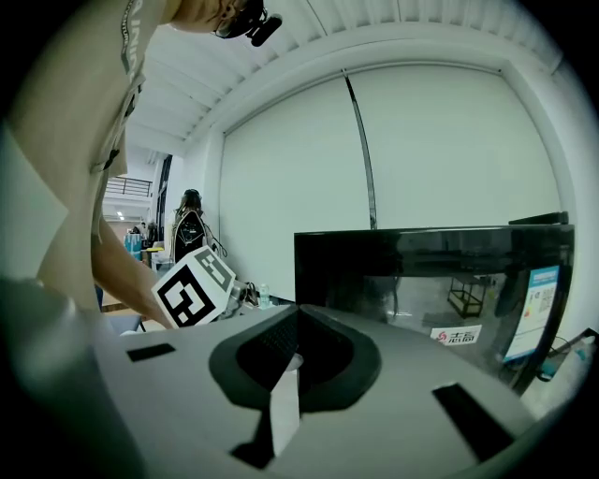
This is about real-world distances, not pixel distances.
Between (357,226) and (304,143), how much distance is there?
31.81 inches

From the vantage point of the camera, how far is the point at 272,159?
121.8 centimetres

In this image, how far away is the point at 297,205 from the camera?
3.567 feet

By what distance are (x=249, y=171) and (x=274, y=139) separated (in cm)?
41.9

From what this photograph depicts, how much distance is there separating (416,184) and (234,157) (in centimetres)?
185.7

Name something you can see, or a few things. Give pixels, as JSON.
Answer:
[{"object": "small sticker", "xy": [458, 336]}]

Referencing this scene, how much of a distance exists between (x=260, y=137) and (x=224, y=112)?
0.824 metres

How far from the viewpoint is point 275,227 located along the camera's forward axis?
118.7 cm

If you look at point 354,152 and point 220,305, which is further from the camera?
point 354,152

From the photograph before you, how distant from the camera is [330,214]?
95.6 centimetres

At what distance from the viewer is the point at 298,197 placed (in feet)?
3.552

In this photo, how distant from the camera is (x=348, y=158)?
889 mm

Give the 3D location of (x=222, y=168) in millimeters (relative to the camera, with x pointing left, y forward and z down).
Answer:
(1041, 1655, -894)

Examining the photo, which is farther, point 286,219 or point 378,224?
point 286,219

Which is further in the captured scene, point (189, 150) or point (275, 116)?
point (189, 150)

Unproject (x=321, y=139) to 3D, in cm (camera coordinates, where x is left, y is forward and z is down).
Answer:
(-17.2, 98.6, -75.6)

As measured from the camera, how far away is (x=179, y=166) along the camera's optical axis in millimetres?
2168

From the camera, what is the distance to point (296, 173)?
3.592 feet
